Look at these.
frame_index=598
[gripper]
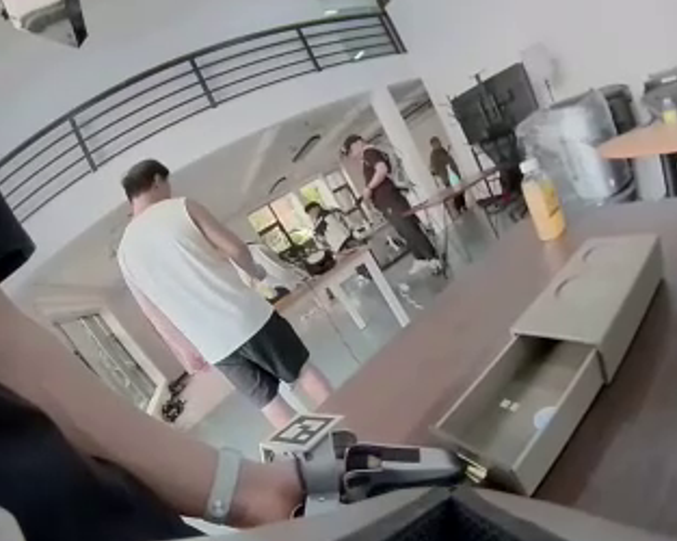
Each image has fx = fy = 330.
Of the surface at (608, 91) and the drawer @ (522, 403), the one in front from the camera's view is the drawer @ (522, 403).
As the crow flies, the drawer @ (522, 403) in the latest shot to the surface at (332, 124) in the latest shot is 6.04 m.
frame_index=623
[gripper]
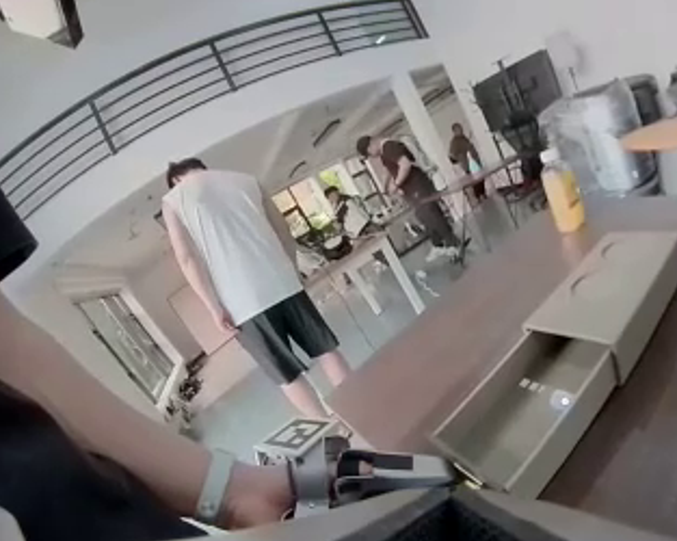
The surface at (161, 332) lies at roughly 5.68 m from the camera.
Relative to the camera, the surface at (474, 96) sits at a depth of 3.97 m.
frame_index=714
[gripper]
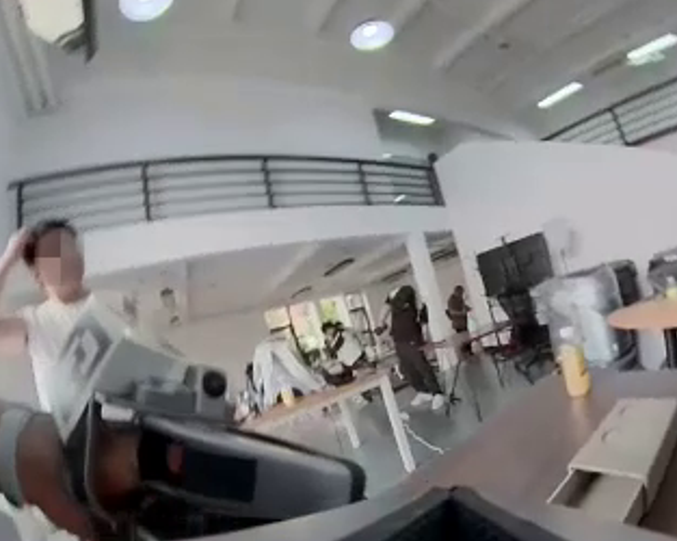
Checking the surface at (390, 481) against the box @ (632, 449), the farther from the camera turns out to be the surface at (390, 481).
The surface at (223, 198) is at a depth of 4.28 m.
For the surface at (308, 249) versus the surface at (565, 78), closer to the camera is the surface at (308, 249).
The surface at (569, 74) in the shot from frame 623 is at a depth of 2.88 m.
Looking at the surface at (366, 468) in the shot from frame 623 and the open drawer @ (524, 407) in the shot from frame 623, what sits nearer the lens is the surface at (366, 468) in the shot from frame 623.
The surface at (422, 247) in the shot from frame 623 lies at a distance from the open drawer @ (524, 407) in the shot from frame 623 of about 4.38 m.
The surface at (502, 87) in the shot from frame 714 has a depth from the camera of 7.07 m.
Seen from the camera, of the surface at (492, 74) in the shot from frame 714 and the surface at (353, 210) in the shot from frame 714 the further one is the surface at (492, 74) in the shot from frame 714.
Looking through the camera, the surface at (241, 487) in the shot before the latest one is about 0.24 m away.
